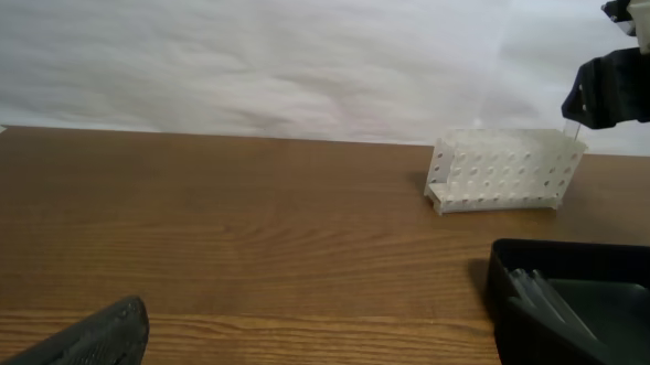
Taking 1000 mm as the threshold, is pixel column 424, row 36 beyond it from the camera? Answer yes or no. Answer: No
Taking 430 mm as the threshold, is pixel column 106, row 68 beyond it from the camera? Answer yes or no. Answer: Yes
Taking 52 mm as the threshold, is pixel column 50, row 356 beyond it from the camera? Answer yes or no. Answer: Yes
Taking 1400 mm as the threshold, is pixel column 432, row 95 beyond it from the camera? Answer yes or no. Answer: No
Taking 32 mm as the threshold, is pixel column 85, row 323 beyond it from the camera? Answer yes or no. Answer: Yes
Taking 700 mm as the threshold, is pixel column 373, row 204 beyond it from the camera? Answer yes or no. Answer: No
